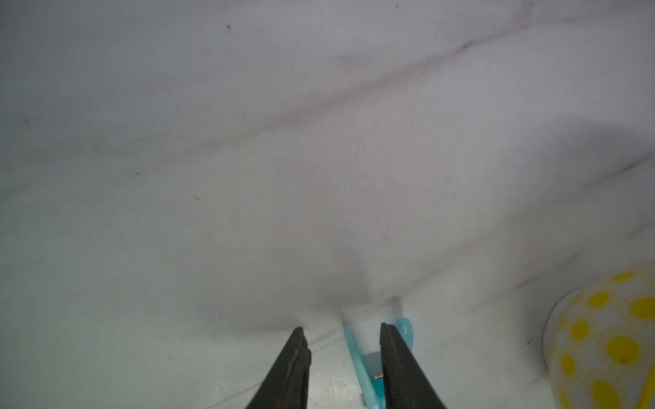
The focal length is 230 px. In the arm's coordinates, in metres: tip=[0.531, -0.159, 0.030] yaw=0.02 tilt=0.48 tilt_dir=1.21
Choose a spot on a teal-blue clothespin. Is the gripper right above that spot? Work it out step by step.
Teal-blue clothespin: at (372, 385)
Where the gripper would land: (331, 319)
Error right in the image ≈ 0.018 m
Error up in the image ≈ -0.030 m
Image right, in the arm's axes = (cos(yaw), sin(yaw)) = (cos(0.02), sin(0.02)) = (1.000, 0.020)
Image up, in the arm's axes = (-sin(yaw), cos(yaw)) = (-0.020, 1.000)
Move = error right × image right + error up × image up = 0.018 × (1.000, 0.020) + (-0.030) × (-0.020, 1.000) = (0.019, -0.030) m
New position = tip + move = (0.531, -0.159) + (0.019, -0.030) = (0.550, -0.189) m
Distance to move = √(0.019² + (-0.030)²) = 0.036 m
Lined up (within 0.02 m)? 0.036 ≥ 0.02, so no
